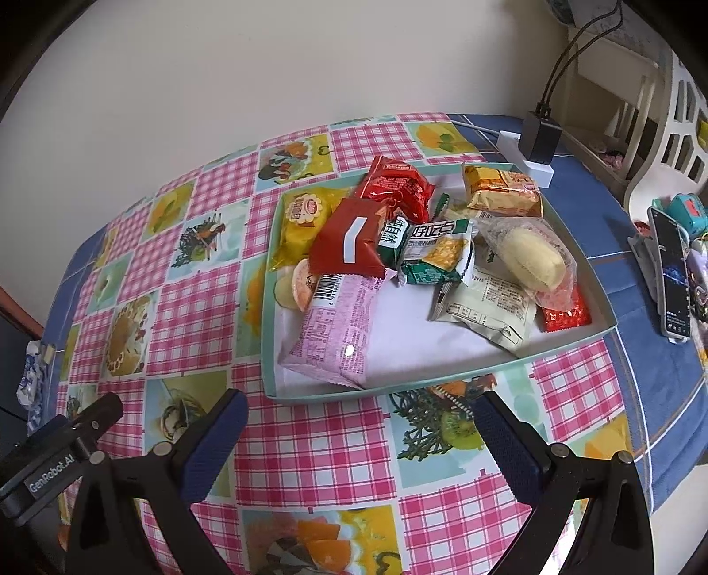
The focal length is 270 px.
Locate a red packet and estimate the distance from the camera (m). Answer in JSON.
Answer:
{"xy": [350, 243], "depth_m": 0.184}

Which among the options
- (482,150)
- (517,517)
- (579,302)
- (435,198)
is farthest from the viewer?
(482,150)

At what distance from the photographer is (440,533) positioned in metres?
0.134

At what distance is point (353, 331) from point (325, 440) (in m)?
0.083

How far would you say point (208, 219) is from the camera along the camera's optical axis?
0.339 metres

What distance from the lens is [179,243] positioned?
12.82 inches

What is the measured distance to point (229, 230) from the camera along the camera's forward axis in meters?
0.315

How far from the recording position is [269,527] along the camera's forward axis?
0.148 meters

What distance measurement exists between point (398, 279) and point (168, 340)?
25.2 centimetres

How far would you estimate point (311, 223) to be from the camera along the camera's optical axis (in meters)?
0.229

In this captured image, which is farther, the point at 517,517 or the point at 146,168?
the point at 146,168

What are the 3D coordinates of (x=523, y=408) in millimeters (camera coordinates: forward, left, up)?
(169, -125, -74)

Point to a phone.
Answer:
(673,274)

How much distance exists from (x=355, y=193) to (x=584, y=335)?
25.5 centimetres

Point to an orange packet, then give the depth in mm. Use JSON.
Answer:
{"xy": [502, 188], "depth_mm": 215}

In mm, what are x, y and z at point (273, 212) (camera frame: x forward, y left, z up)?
(316, 107, 124)

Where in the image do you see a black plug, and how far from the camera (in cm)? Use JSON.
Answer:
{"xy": [538, 146], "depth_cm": 24.6}

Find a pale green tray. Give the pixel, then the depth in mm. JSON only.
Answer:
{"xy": [443, 381], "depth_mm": 173}

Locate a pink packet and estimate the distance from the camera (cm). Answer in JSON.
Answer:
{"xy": [336, 327], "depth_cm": 18.3}

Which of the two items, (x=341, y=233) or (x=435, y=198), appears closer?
(x=341, y=233)

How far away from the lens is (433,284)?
0.229 meters

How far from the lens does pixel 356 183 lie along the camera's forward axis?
11.29 inches

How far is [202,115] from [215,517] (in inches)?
22.94
